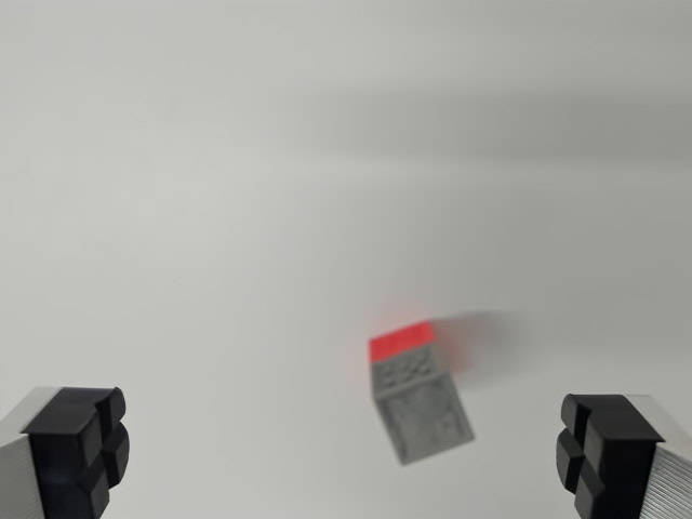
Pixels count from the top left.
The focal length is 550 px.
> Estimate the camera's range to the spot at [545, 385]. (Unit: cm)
approximately 46.6 centimetres
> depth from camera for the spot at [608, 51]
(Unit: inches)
approximately 16.0 inches
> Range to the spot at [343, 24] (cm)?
approximately 40.3 centimetres
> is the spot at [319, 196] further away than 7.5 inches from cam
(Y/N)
Y
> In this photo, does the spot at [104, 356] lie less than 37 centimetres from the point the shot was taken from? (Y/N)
N
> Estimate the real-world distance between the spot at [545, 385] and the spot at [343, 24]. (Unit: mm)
approximately 332 millimetres
